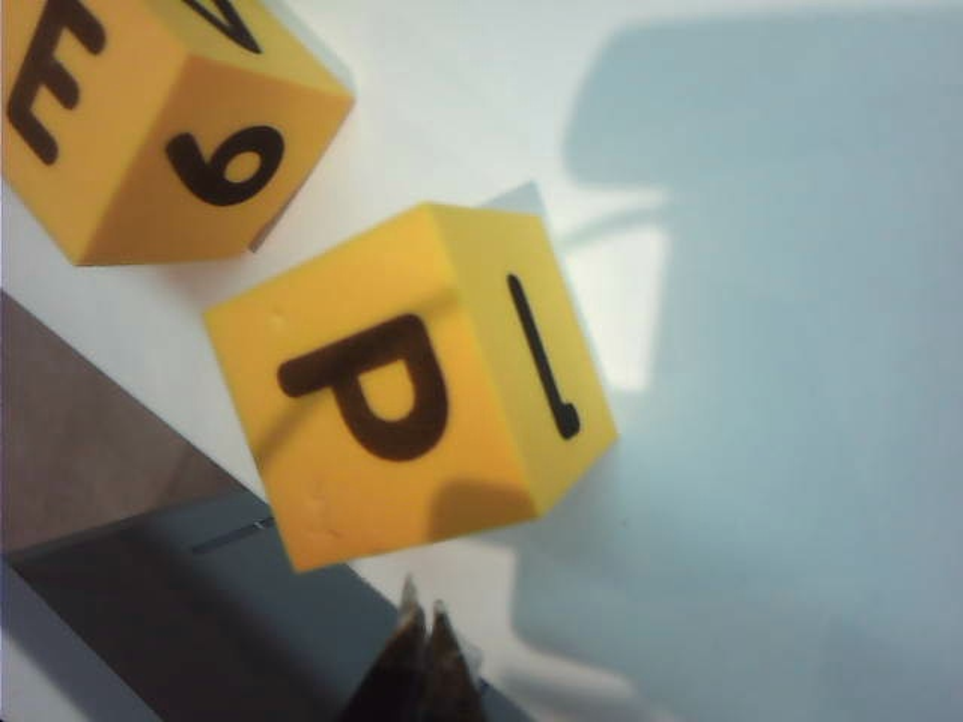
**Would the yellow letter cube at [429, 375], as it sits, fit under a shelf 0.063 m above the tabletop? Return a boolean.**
true

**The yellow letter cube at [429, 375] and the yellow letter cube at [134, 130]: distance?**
About 0.072 m, straight-line.

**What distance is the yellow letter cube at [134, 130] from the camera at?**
Looks like 0.124 m.

